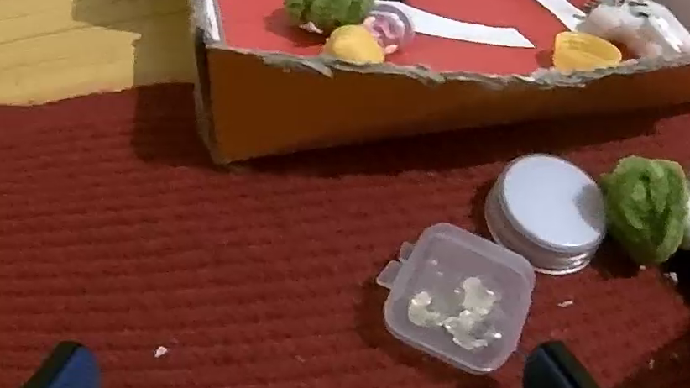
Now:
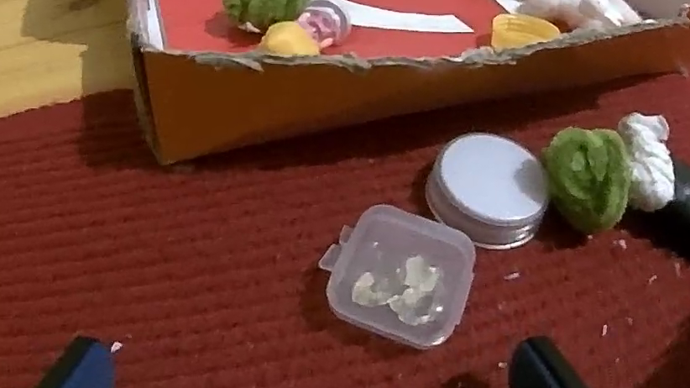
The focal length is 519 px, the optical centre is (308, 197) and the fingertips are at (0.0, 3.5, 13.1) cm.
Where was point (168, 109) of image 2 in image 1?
[228, 107]
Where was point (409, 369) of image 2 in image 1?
out of view
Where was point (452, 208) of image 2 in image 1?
[512, 230]
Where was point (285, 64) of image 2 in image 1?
[356, 71]
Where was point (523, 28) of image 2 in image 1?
[585, 47]
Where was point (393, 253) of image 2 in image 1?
[451, 273]
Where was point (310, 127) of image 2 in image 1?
[371, 135]
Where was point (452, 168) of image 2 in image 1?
[514, 189]
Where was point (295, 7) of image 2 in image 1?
[358, 10]
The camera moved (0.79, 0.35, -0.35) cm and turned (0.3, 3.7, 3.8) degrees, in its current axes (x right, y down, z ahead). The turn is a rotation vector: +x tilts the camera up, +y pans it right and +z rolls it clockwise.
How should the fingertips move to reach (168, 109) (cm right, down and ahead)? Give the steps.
Match in image 1: (228, 107)
Lens distortion: too large to triangulate
Estimated depth ≈ 14.4 cm
Right of the camera = (x - centre x) * depth / focal length = (168 - 308) * 14.4 / 519 = -3.9 cm
Down from the camera = (y - centre y) * depth / focal length = (109 - 197) * 14.4 / 519 = -2.4 cm
Offset = (right, down, depth) - fingertips = (-3.9, -2.4, 14.4) - (0.0, 3.5, 13.1) = (-3.9, -5.9, 1.3) cm
Between the fingers? no
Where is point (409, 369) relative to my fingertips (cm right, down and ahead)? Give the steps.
Match in image 1: out of view, so can't triangulate
Estimated depth ≈ 12.4 cm
Right of the camera ≈ 2.5 cm
Down from the camera ≈ 4.3 cm
Offset = (right, down, depth) - fingertips = (2.5, 4.3, 12.4) - (0.0, 3.5, 13.1) = (2.5, 0.8, -0.7) cm
Between the fingers? maybe
